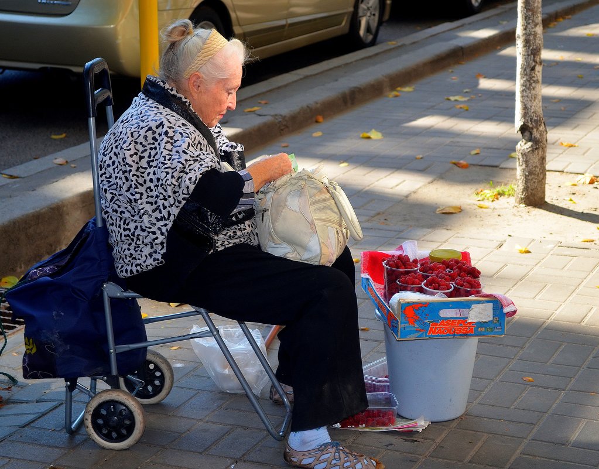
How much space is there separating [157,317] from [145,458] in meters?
0.52

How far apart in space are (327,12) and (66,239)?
4.67 m

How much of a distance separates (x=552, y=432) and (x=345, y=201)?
111cm

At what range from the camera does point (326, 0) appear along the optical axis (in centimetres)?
829

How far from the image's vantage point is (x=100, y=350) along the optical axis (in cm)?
293

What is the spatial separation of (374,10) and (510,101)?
8.33 ft

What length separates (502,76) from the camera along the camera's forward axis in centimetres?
842

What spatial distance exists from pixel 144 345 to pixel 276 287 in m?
0.55

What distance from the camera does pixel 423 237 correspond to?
4.71m

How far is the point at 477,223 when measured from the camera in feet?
16.1

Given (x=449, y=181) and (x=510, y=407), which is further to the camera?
(x=449, y=181)

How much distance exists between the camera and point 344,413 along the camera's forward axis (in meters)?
2.70

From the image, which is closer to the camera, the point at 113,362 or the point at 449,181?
the point at 113,362

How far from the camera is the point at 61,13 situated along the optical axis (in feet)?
20.0

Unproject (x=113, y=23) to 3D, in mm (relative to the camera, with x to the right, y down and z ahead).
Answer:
(-1386, -1569, 6035)

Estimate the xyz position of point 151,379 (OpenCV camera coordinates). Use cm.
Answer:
(-58, 57, 320)

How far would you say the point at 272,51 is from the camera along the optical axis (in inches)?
312

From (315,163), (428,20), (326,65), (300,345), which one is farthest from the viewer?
(428,20)

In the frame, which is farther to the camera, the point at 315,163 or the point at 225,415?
the point at 315,163

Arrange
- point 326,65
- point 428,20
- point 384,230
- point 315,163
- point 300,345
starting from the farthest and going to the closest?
point 428,20 > point 326,65 > point 315,163 > point 384,230 > point 300,345

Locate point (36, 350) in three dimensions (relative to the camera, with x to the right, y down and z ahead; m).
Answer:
(-0.92, 0.41, 2.85)

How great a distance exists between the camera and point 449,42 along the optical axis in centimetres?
937

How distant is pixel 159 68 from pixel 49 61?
3.87 m
